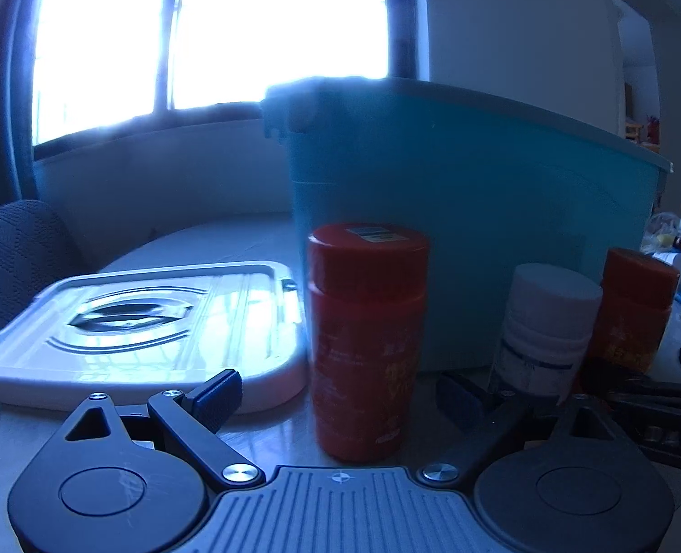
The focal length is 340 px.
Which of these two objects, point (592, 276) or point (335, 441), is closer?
point (335, 441)

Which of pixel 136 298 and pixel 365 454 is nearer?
pixel 365 454

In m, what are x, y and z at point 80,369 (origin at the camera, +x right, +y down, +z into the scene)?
(-0.178, 0.061, 0.176)

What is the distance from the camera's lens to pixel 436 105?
0.456 ft

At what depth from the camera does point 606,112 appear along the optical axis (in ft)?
2.755

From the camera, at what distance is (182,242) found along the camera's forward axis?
52.1 cm

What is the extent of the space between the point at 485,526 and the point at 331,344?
9.7 centimetres

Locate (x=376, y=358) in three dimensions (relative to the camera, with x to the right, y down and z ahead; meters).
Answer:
(0.014, 0.032, 0.130)

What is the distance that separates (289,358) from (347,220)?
9.4cm

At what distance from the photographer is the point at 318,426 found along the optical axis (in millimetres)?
159

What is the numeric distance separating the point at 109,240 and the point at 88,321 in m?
0.695

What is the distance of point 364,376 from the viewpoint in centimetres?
13.4

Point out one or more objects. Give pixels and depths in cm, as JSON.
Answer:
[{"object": "red bottle", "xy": [367, 342], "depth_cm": 12.7}, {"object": "teal bin", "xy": [482, 205], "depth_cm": 16.5}, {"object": "table", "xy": [273, 427], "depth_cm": 17.5}]

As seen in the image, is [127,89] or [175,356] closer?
[175,356]

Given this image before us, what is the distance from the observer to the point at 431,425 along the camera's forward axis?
17.4 cm

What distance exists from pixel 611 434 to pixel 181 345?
0.244 meters

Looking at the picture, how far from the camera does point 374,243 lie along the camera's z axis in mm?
123

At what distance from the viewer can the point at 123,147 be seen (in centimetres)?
72.1
